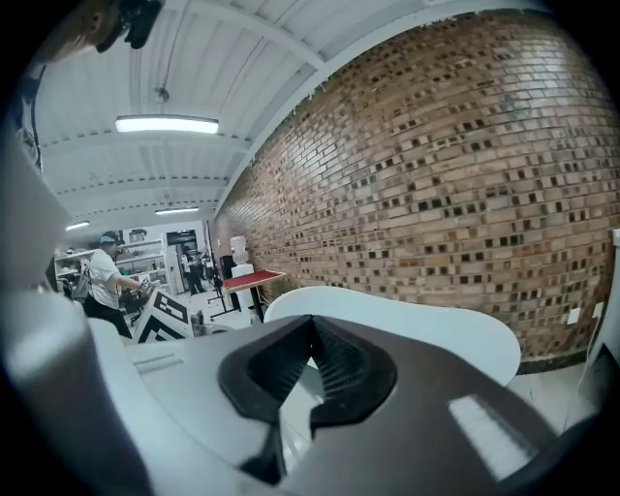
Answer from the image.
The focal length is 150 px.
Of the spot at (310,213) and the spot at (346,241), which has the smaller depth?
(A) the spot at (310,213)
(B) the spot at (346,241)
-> (B)
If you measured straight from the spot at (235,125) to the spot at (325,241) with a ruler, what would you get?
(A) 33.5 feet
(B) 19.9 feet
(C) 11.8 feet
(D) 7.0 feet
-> (D)
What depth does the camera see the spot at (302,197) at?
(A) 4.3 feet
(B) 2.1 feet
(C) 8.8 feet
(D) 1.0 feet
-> (A)
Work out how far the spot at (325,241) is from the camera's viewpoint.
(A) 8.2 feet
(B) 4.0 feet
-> (B)
